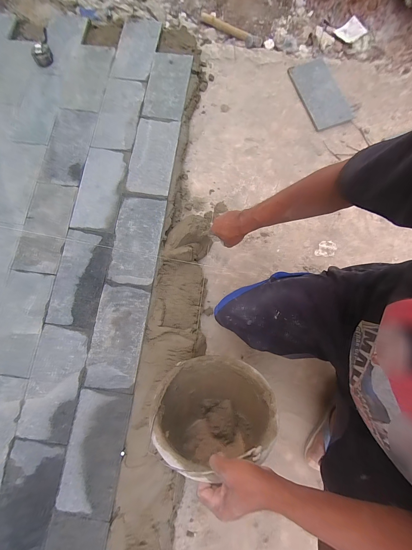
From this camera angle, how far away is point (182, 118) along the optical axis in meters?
0.856

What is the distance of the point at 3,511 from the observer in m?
0.607

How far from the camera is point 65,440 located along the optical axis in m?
0.639

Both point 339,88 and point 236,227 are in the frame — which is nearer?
point 236,227

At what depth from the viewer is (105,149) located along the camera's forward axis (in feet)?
2.718

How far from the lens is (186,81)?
2.887ft

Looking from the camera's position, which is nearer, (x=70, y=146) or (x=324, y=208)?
(x=324, y=208)

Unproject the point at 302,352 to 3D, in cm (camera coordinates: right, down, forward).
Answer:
(23.5, 19.0, 57.9)

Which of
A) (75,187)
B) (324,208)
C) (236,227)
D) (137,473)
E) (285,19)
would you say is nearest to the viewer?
(324,208)

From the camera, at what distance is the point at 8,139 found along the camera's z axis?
835mm

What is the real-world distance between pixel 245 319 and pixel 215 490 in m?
0.334

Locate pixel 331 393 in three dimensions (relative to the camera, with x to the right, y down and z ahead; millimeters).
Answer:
(384, 361, 723)

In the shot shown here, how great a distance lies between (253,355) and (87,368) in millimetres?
494

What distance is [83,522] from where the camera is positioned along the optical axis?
598mm

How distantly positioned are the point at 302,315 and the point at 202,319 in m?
0.324

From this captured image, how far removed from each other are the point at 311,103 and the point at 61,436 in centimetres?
139.2

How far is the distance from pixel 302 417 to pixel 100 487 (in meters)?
0.582

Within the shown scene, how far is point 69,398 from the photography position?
0.663 metres

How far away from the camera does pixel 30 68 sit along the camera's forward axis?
901 mm

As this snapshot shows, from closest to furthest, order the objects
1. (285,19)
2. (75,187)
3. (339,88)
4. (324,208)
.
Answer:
1. (324,208)
2. (75,187)
3. (339,88)
4. (285,19)

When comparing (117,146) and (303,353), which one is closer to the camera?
(303,353)

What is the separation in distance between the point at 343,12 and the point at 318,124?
0.571 m

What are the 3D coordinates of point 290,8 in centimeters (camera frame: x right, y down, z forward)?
(37.8, -118.6, 105.5)
